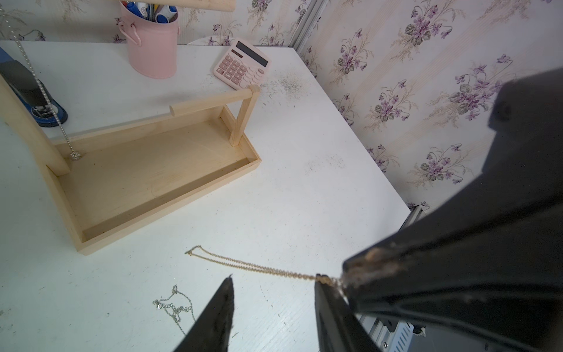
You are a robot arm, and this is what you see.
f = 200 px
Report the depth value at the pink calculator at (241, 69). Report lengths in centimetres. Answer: 54.2
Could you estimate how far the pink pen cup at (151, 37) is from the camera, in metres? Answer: 0.359
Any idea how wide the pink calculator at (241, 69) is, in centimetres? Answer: 11.9
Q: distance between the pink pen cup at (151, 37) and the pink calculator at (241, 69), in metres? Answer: 0.227
